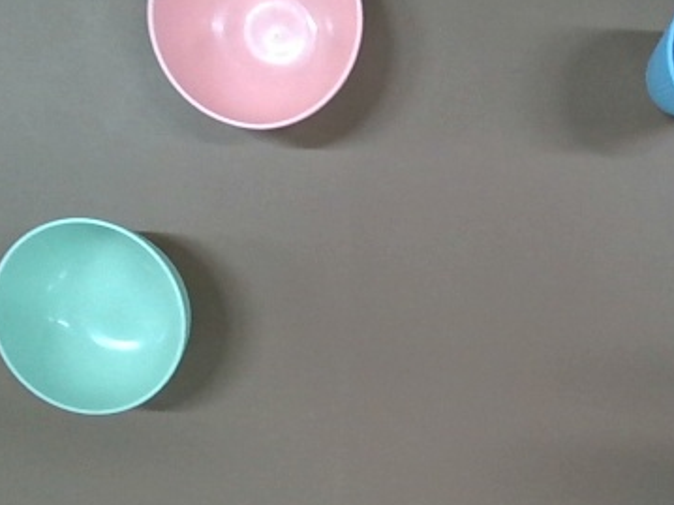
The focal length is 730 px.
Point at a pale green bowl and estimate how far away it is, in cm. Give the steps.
Pixel: (89, 316)
Edge pixels: (90, 218), (90, 413)
Size in the image = 413 - 218 = 195 px
True size: about 13.7 cm
Depth = focal length * true size / size in the image = 730 * 13.7 / 195 = 51.3 cm
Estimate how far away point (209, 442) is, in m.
0.561
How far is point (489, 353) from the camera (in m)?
0.541
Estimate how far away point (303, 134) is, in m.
0.518
